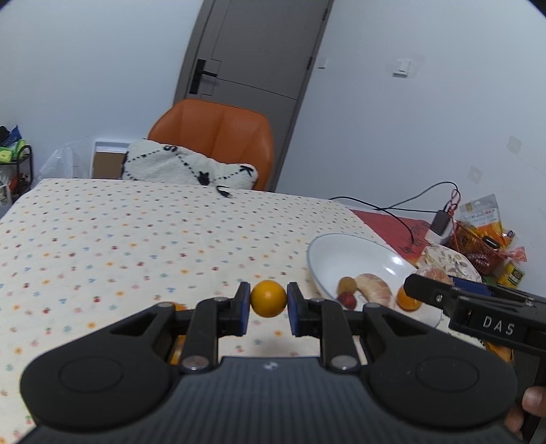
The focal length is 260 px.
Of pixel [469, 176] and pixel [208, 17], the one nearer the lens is pixel [469, 176].
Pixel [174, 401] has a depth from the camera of 43 mm.
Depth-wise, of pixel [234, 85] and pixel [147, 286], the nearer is pixel [147, 286].
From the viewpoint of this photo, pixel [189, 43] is 1189 mm away.
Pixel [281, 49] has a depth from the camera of 1413 mm.
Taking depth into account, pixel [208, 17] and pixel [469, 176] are 1623 mm apart.
